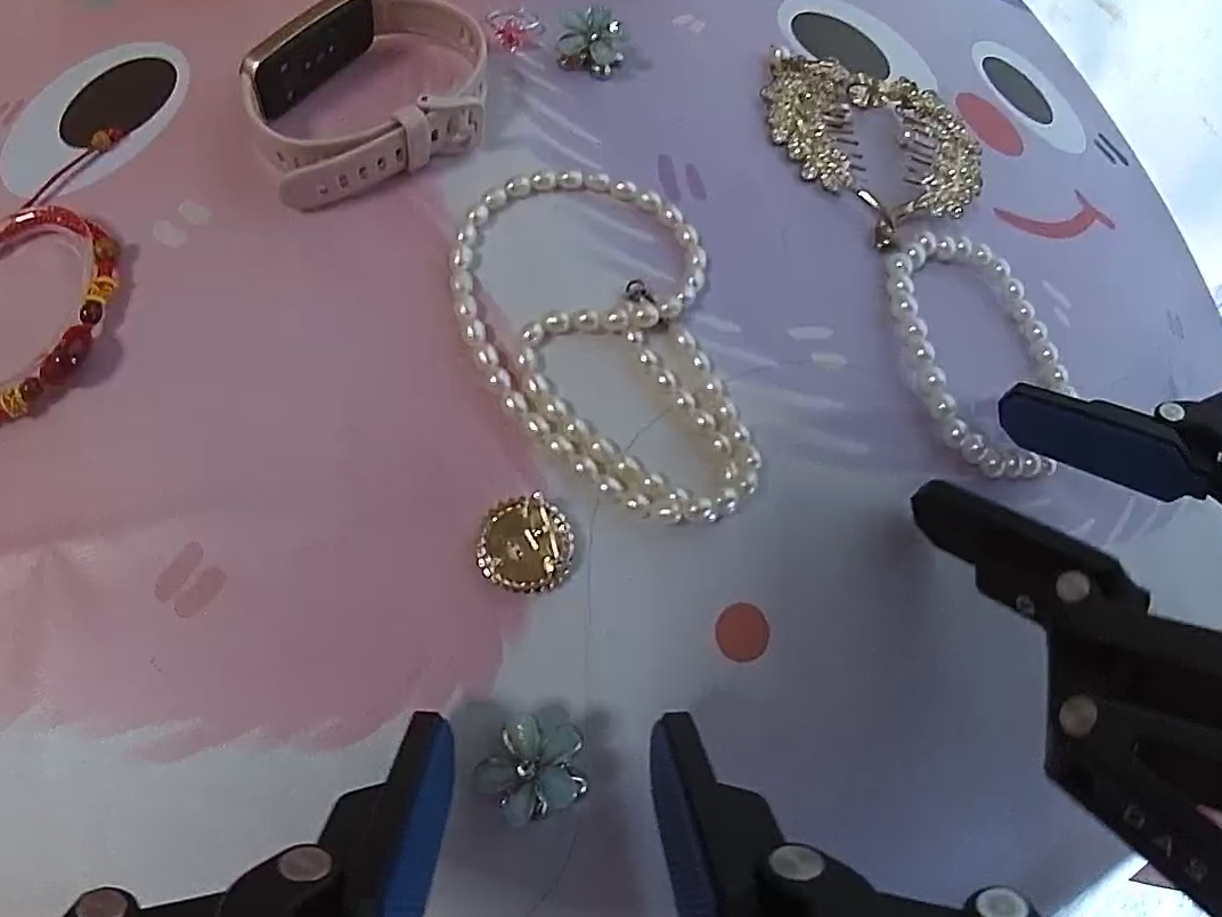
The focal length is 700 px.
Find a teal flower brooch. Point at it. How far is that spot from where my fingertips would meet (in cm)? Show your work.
Where the fingertips would meet: pixel (554, 720), depth ≈ 13.1 cm
Teal flower brooch: pixel (534, 769), depth ≈ 13.6 cm
Forward = object depth - fingertip depth = 13.6 - 13.1 = 0.5 cm
Right of the fingertips ≈ -0.4 cm
Down from the fingertips ≈ 1.2 cm
Straight-line distance = √(forward² + right² + down²) = √(0.5² + (-0.4)² + 1.2²) = 1.4 cm
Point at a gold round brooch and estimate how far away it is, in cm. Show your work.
Pixel: (527, 546)
Edges: (475, 548), (576, 539)
Span in pixels = √((576 - 475)² + (548 - 539)²) = 101 px
Actual span ≈ 2.1 cm
Depth = focal length · actual span / span in pixels = 700 · 2.1 / 101 = 14.6 cm
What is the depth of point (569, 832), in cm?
13.5
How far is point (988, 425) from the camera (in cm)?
16.8
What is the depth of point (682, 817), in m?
0.092
